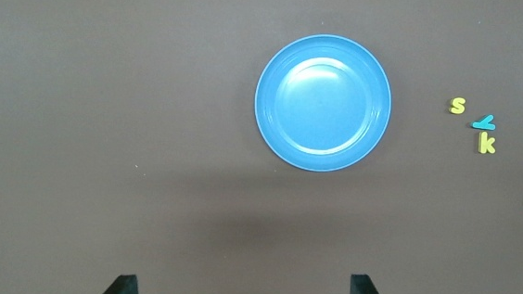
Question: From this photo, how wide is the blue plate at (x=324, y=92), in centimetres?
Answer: roughly 19.6 centimetres

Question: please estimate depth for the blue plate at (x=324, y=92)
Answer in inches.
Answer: Looks like 21.0 inches.

